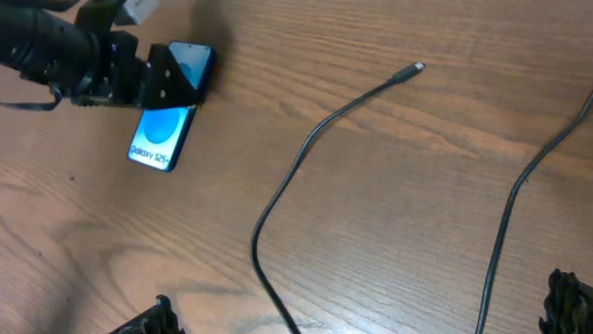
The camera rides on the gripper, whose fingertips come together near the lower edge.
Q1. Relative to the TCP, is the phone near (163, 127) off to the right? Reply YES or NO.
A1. NO

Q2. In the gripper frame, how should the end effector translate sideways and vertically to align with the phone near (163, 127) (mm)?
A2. left 220 / down 49

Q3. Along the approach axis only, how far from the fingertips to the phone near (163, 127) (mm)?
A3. 354

